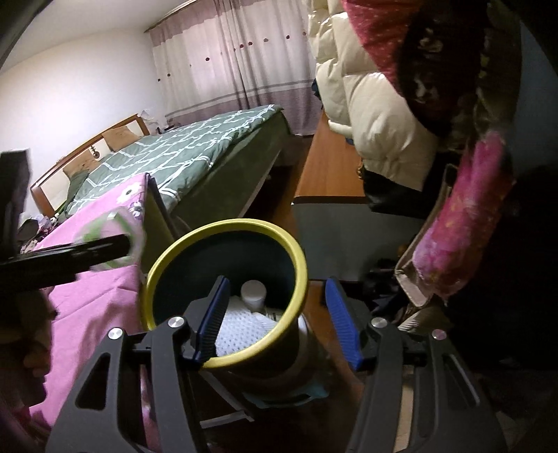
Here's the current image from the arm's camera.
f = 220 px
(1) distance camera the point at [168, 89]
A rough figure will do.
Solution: 2.54 m
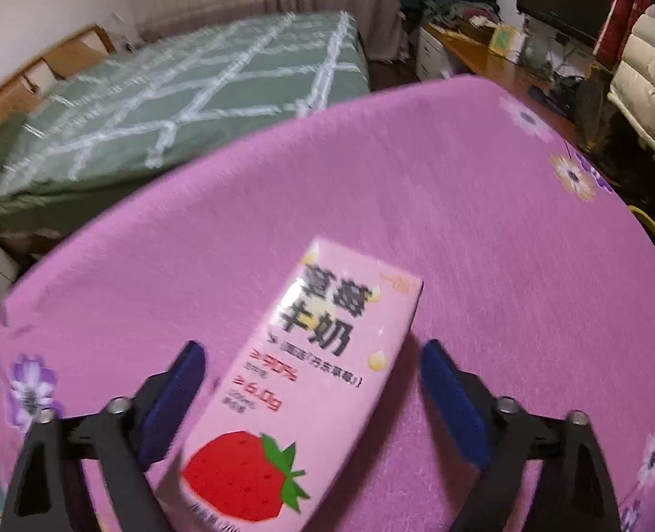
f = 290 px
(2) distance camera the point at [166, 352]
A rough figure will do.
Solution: 0.12 m
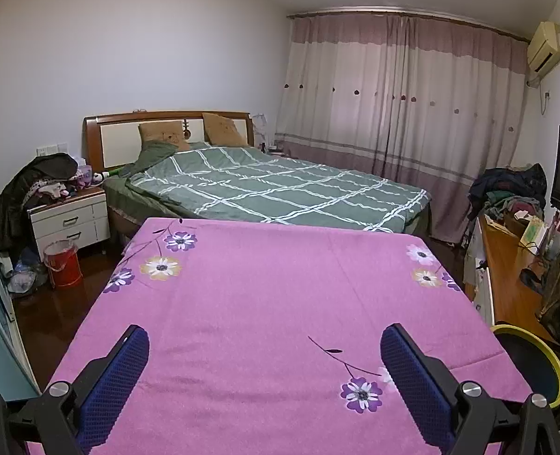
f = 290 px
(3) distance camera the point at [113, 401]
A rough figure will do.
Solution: 0.07 m
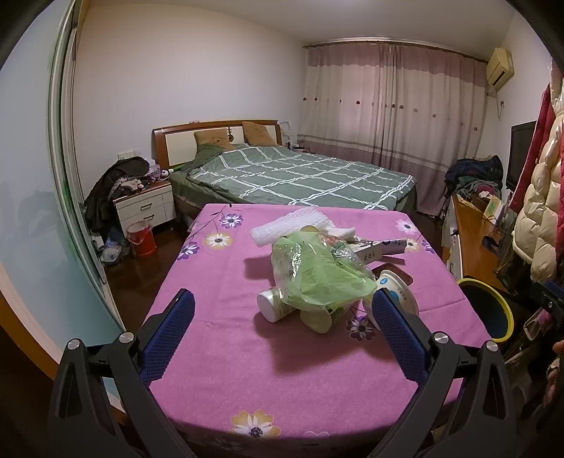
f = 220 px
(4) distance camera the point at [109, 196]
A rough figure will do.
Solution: 1.41 m
